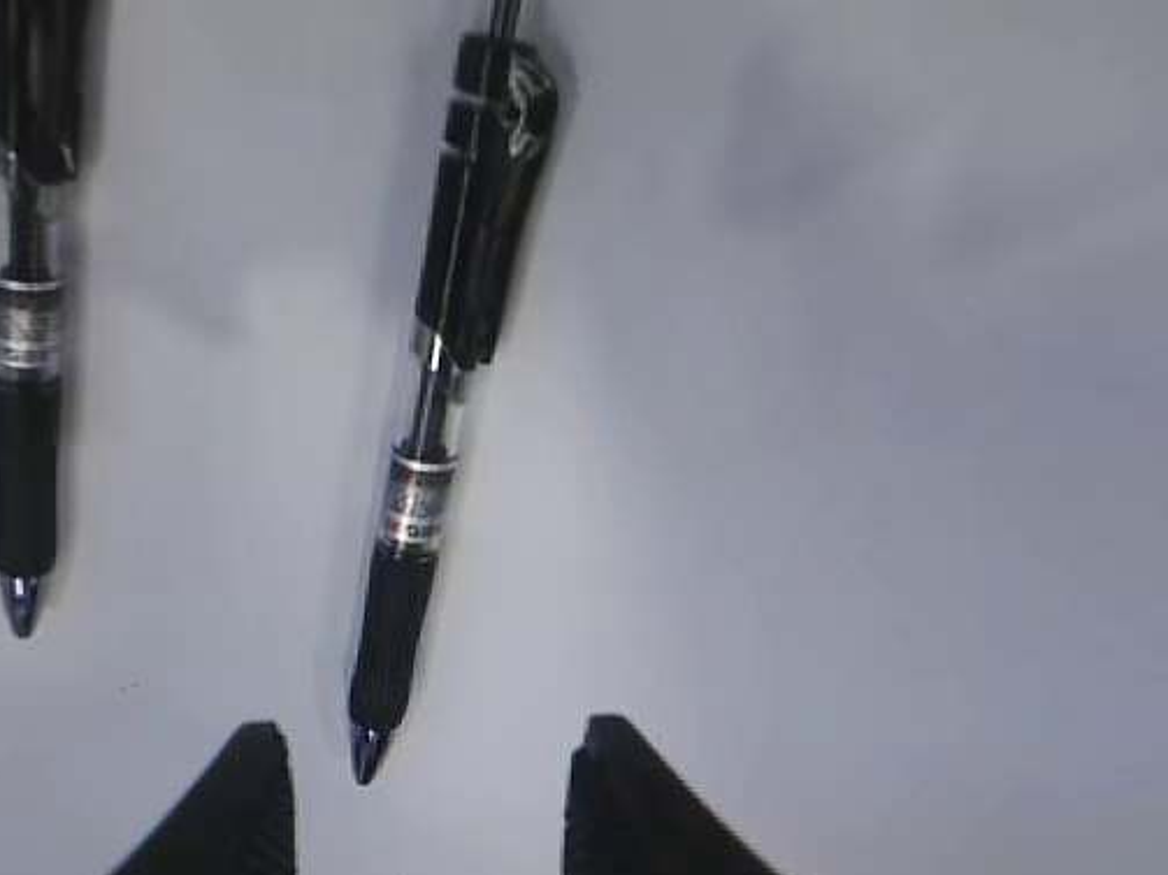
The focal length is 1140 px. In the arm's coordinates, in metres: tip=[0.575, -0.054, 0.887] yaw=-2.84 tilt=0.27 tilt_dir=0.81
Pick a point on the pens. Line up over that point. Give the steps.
Pens: at (428, 444)
Spot straight below the gripper: (532, 403)
Gap right in the picture ≈ -0.016 m
Gap up in the picture ≈ -0.004 m
Picture right, in the arm's axes = (cos(yaw), sin(yaw)) = (cos(-2.84), sin(-2.84)) = (-0.955, -0.297)
Picture up, in the arm's axes = (-sin(yaw), cos(yaw)) = (0.297, -0.955)
Move = gap right * picture right + gap up * picture up = -0.016 * (-0.955, -0.297) + (-0.004) * (0.297, -0.955) = (0.014, 0.009) m
Target = tip + move = (0.575, -0.054) + (0.014, 0.009) = (0.589, -0.045) m
Distance to move = sqrt(0.014^2 + 0.009^2) = 0.017 m
Lined up before moving (within 0.02 m)? 0.017 < 0.02, so yes
